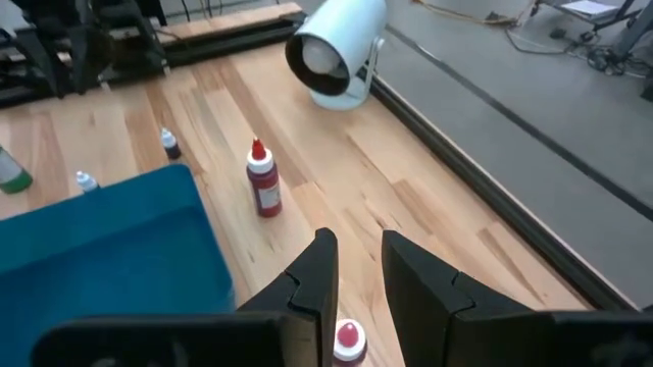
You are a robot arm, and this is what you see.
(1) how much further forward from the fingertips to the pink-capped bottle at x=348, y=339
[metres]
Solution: 0.091
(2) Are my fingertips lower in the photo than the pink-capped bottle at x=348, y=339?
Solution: no
